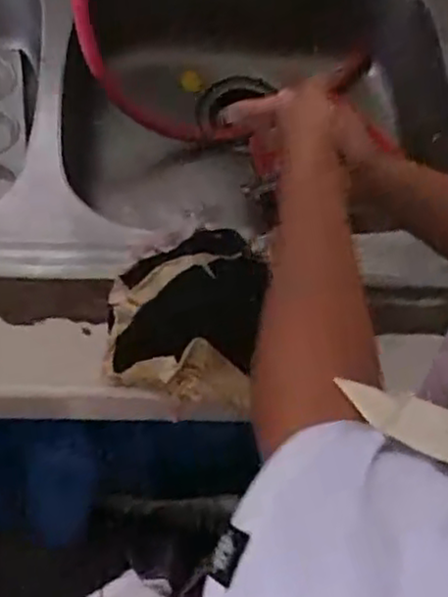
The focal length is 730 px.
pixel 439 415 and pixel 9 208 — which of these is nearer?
pixel 439 415

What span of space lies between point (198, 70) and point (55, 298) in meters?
0.399

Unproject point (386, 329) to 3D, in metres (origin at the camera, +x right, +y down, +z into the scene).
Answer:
(0.141, 0.026, 0.638)

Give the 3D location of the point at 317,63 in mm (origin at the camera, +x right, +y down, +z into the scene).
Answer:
(116, -294, 894)

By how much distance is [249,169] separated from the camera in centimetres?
88.0

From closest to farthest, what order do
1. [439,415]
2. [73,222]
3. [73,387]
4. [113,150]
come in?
[439,415] < [73,387] < [73,222] < [113,150]

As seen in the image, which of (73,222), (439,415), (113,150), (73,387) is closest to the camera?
(439,415)

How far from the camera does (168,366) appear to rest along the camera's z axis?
1.882 feet

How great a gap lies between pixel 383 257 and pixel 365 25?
36.3 centimetres

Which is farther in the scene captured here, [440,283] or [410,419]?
[440,283]

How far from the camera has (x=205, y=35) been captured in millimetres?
848

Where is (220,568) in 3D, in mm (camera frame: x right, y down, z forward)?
(-2, 121, 336)

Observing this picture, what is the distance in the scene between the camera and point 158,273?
2.038ft

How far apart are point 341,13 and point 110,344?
507mm

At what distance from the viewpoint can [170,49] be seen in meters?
0.847

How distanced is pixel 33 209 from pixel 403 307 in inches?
13.57

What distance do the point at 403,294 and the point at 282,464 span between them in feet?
1.121

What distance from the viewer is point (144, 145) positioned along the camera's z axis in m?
0.868

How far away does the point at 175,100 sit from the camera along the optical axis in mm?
898

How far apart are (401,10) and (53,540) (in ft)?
3.307

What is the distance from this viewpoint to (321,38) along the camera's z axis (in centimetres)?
87.7

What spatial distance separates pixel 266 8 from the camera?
84.0cm

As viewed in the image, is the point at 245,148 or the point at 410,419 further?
the point at 245,148
